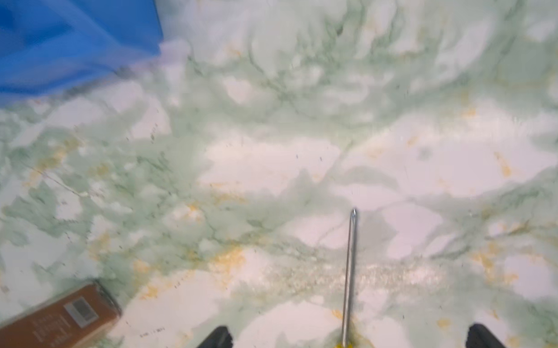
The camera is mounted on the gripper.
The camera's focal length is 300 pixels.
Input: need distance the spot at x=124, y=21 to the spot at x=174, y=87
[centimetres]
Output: roughly 5.2 cm
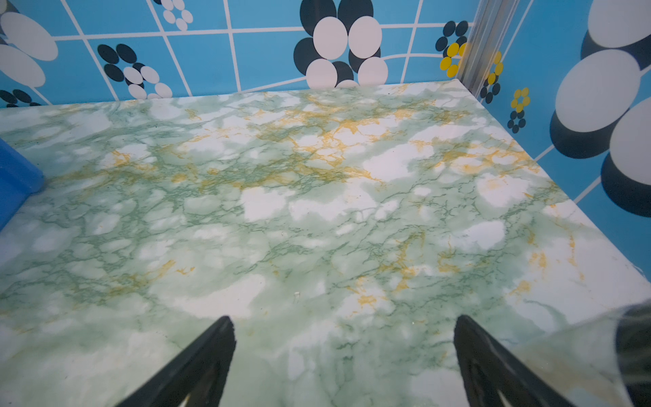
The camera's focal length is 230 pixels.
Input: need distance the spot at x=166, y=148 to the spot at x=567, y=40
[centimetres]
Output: roughly 51.1 cm
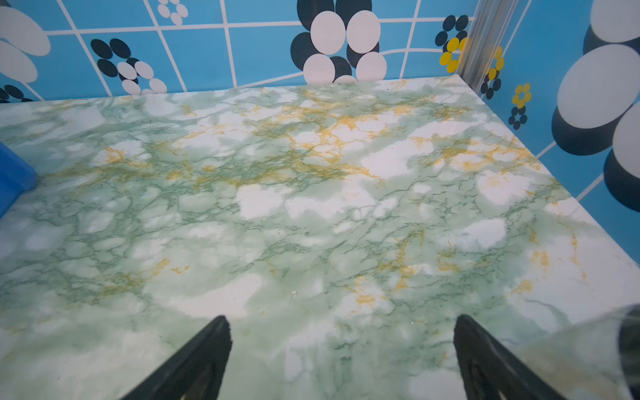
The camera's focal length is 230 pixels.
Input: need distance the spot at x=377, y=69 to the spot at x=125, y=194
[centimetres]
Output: roughly 41.2 cm
